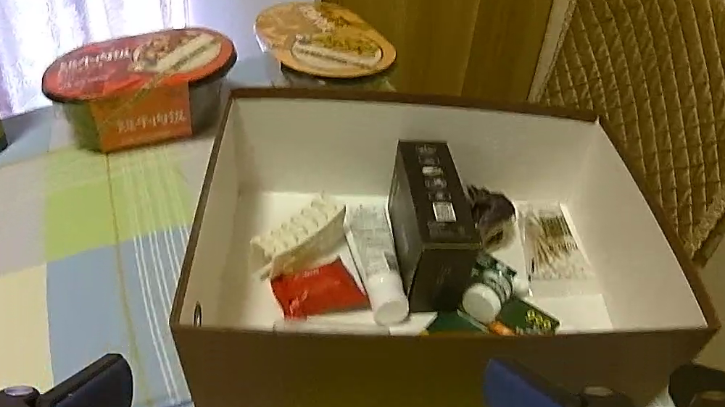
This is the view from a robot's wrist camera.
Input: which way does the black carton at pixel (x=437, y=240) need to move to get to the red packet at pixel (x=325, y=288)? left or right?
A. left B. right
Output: A
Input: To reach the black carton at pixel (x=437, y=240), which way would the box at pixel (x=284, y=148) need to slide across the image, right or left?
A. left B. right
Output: B
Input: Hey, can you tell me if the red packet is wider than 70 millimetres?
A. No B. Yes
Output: A
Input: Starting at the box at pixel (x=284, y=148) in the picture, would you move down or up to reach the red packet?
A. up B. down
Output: B
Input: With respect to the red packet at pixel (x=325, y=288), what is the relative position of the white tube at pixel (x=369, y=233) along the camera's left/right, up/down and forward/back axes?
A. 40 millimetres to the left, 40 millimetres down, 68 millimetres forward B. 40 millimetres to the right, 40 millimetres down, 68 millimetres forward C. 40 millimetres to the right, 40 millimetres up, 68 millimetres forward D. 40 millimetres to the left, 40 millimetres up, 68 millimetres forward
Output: C
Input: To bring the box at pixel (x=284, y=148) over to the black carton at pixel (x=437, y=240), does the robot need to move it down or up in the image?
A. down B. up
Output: A
